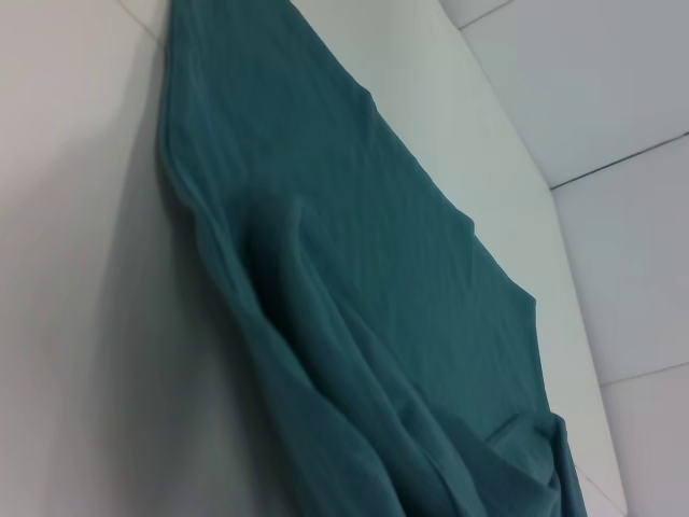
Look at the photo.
[request] Taking point (233, 424) as the closer one, how much farther is point (496, 317)? Roughly is fine.
[reply] 0.37 meters.
[request] Taking point (374, 365) as the closer one, how much farther is point (493, 158)? Roughly is fine.
[reply] 0.50 meters.
[request] Taking point (128, 99) as the closer one, how much farther is point (670, 401)? Roughly is fine.
[reply] 0.64 meters.
[request] How far is point (269, 309) from me, looking through this camera? Roughly is fine.
[reply] 0.31 meters.
[request] Can you measure point (128, 99) to point (233, 424)? Roughly is fine.
[reply] 0.14 meters.
